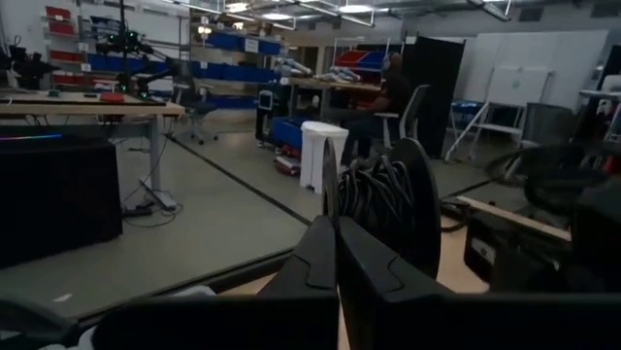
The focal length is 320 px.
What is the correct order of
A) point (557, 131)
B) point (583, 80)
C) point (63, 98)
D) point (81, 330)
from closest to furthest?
point (81, 330), point (63, 98), point (557, 131), point (583, 80)

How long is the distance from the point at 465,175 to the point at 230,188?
2.96 m

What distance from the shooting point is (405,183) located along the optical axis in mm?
131

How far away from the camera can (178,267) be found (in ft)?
5.56

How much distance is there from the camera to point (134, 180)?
275.4cm

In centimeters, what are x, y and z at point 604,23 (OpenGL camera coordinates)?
(390.6, 204.9, -416.9)

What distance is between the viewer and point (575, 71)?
3.60 meters

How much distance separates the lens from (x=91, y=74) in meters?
3.53

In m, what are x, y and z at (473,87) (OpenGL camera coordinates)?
(2.379, 1.340, -4.627)

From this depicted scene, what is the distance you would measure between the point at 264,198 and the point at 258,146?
197.5 centimetres

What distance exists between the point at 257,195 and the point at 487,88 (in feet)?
12.11

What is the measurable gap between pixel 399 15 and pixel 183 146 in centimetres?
426.7

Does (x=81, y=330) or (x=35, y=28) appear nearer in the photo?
(x=81, y=330)

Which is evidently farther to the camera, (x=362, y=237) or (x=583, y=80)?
(x=583, y=80)

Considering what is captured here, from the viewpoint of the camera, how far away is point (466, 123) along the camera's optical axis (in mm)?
4879

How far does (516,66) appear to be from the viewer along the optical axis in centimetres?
412.5

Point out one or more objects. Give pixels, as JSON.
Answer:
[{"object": "black spool", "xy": [388, 208]}]

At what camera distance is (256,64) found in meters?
5.28
